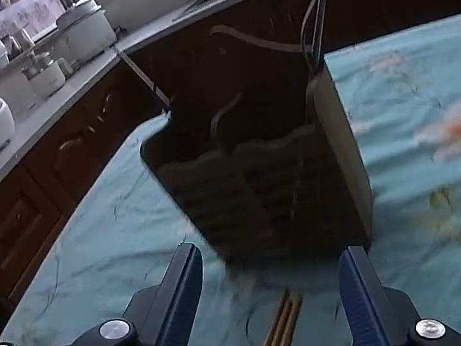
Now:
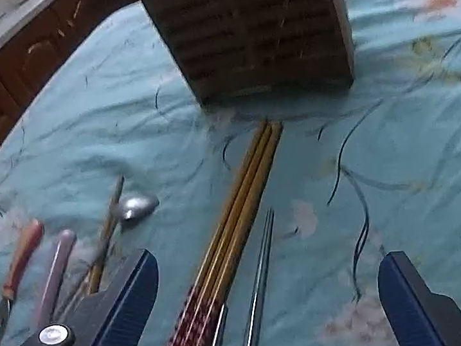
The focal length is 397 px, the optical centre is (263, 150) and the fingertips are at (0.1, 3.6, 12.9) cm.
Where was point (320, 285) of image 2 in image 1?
out of view
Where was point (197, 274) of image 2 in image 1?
out of view
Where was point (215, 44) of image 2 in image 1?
[232, 217]
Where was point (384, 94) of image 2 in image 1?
[400, 264]
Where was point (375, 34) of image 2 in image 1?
[394, 181]
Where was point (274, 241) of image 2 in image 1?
out of view
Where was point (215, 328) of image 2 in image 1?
out of view
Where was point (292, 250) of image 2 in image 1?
out of view
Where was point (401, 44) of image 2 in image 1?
[419, 195]
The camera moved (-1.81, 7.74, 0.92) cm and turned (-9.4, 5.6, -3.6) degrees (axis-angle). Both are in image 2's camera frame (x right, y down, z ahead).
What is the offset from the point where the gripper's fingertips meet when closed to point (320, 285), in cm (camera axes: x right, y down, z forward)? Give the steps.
In image 1: out of view, so can't triangulate
Depth by eye ~ 17.7 cm
Right of the camera ~ 2.7 cm
Down from the camera ~ 6.3 cm
Offset = (right, down, depth) - fingertips = (2.7, 6.3, 17.7) - (0.1, 3.6, 12.9) = (2.6, 2.7, 4.8) cm
Between the fingers? no
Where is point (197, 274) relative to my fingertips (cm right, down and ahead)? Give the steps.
In image 1: out of view, so can't triangulate
Depth by eye ~ 20.0 cm
Right of the camera ~ -3.5 cm
Down from the camera ~ 6.6 cm
Offset = (right, down, depth) - fingertips = (-3.5, 6.6, 20.0) - (0.1, 3.6, 12.9) = (-3.6, 3.0, 7.1) cm
Between the fingers? no
